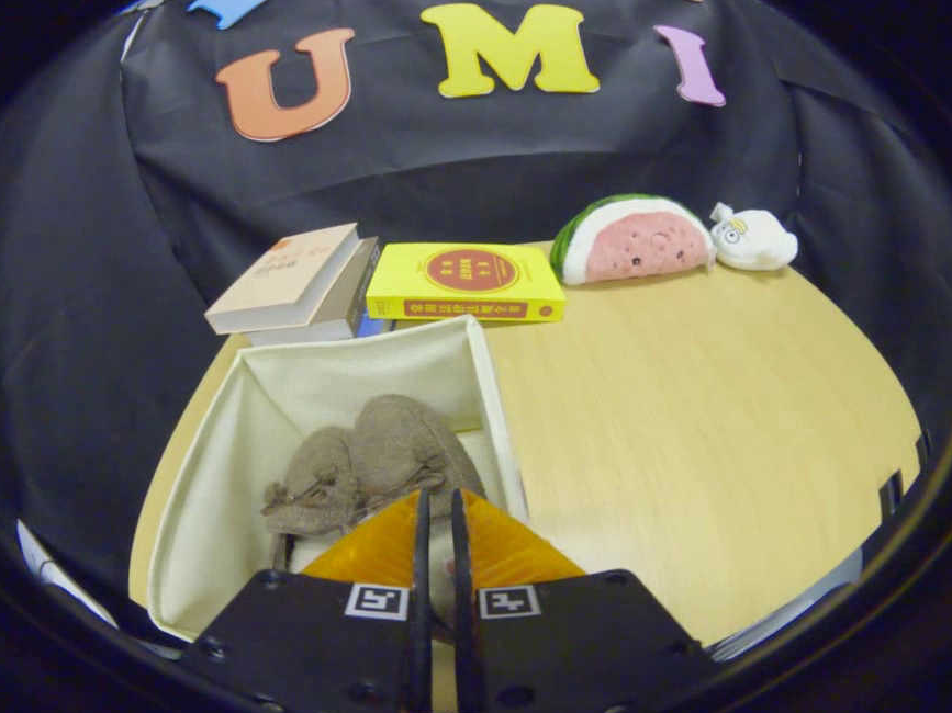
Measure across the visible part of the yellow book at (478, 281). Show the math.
Actual span ≈ 26.5 cm
Endpoints: (371, 280), (558, 282)
Apparent span = √((558 − 371)² + (282 − 280)²) = 187 px
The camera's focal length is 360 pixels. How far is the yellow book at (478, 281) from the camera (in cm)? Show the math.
Depth = focal length × actual span ÷ apparent span = 360 × 26.5 ÷ 187 = 51.0 cm
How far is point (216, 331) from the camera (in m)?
0.427
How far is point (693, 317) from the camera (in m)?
0.452
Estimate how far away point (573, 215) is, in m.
0.755
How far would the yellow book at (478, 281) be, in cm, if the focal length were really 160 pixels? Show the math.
Depth = focal length × actual span ÷ apparent span = 160 × 26.5 ÷ 187 = 22.7 cm
